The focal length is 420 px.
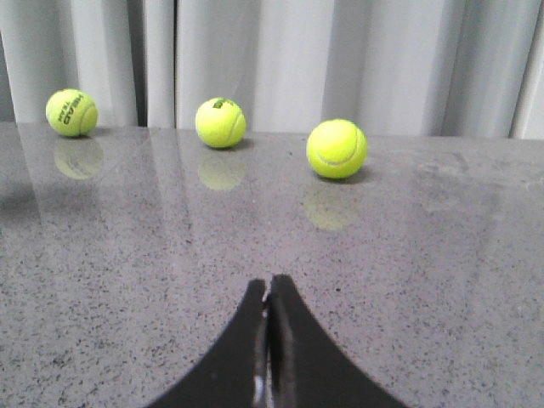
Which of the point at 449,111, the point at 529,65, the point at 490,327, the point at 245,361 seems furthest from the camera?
the point at 449,111

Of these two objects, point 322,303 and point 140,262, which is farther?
point 140,262

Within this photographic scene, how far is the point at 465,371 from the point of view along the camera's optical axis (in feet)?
0.722

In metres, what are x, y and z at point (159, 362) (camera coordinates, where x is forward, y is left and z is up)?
(0.219, 0.057, -0.087)

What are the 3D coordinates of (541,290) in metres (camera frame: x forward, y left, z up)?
(0.288, -0.186, -0.066)

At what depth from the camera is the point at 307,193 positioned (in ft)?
1.432

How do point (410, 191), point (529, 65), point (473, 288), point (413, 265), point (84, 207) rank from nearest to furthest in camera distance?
point (473, 288)
point (413, 265)
point (84, 207)
point (410, 191)
point (529, 65)

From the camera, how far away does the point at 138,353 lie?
22.5 centimetres

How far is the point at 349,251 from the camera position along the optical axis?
330 mm

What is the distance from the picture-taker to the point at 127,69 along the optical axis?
2.138ft

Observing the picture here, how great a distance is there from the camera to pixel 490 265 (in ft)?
1.040

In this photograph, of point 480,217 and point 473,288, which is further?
point 480,217

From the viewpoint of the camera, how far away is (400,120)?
26.89 inches

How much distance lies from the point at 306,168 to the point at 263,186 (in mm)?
83

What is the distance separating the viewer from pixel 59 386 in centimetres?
20.4

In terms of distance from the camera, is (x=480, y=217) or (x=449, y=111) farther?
(x=449, y=111)

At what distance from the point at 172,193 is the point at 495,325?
0.301m

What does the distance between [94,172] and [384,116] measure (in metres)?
0.450

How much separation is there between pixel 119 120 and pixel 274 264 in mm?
467

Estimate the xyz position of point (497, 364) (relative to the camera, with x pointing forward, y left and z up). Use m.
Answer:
(0.225, -0.122, -0.091)

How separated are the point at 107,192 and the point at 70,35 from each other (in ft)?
1.154

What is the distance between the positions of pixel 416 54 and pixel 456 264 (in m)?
0.427

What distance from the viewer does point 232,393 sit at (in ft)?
0.211
